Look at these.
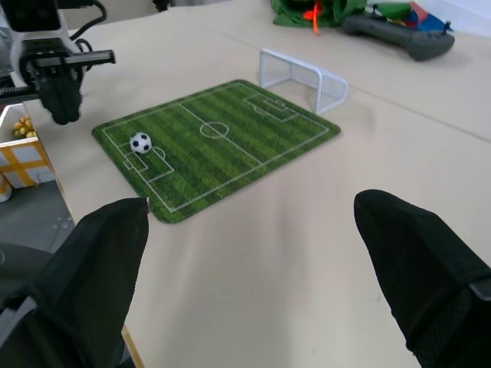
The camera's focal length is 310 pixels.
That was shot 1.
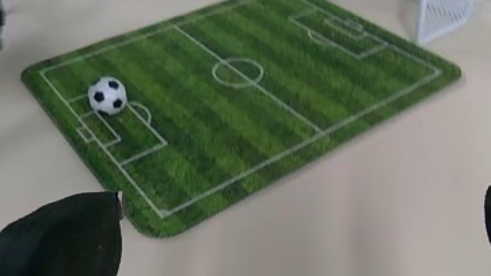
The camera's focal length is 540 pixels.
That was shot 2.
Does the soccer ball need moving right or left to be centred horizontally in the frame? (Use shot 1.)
right
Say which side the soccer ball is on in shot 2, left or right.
left
